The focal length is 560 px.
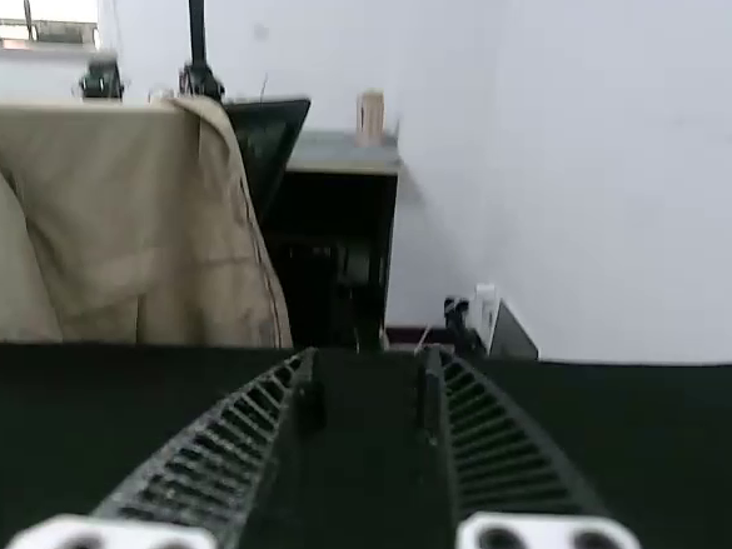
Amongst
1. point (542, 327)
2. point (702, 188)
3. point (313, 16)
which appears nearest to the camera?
point (702, 188)

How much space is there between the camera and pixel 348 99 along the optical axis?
1.86 metres

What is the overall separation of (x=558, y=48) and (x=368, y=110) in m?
0.58

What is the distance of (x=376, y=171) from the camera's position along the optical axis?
144.3cm

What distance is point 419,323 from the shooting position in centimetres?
215.3

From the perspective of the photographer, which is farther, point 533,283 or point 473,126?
point 473,126

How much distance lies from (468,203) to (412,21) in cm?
61.0

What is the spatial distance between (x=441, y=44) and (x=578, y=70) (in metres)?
0.60

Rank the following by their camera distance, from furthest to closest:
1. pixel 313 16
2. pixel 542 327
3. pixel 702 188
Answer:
pixel 313 16 → pixel 542 327 → pixel 702 188

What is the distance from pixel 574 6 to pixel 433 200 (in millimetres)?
788

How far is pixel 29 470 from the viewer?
401 millimetres

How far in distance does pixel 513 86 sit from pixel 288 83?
2.378ft

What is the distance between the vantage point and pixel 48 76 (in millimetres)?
2018

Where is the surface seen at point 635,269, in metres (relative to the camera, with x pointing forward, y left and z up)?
(1.063, -0.510, 0.009)

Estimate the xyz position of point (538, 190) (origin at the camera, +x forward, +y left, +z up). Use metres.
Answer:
(1.488, -0.458, 0.223)

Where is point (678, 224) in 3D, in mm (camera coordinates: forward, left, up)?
(942, -526, 84)

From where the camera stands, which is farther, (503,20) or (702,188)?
(503,20)

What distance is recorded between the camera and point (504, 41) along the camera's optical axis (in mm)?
1735

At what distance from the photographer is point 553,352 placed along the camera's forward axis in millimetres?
1405

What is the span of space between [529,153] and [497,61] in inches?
15.90

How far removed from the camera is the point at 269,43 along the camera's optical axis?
1.82 m

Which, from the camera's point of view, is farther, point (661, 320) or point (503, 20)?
point (503, 20)

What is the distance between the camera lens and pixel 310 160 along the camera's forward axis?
1451mm
